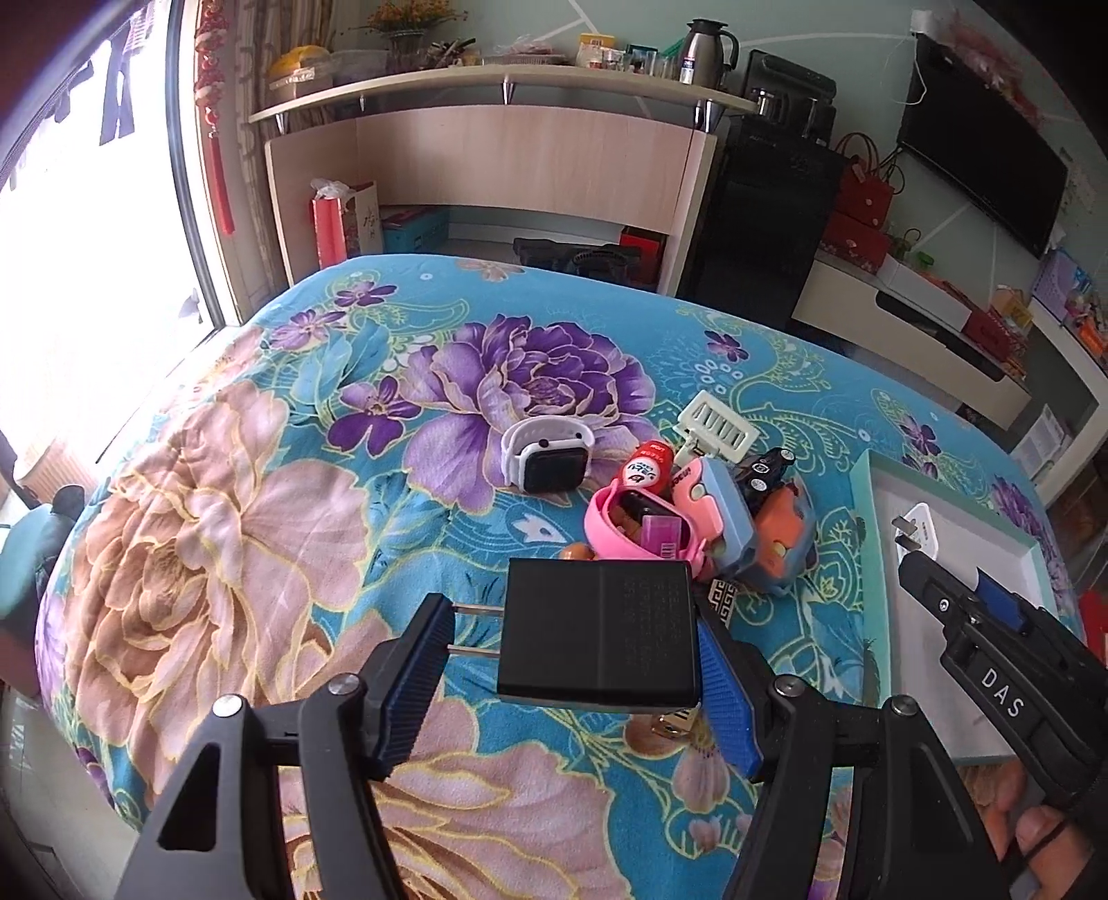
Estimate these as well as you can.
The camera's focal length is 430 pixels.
Could you estimate how far the black rectangular plastic charger is from the camera (centimeters)? Digits only.
10.0
Verify: width of the white smartwatch > 3 cm? Reply YES or NO.
YES
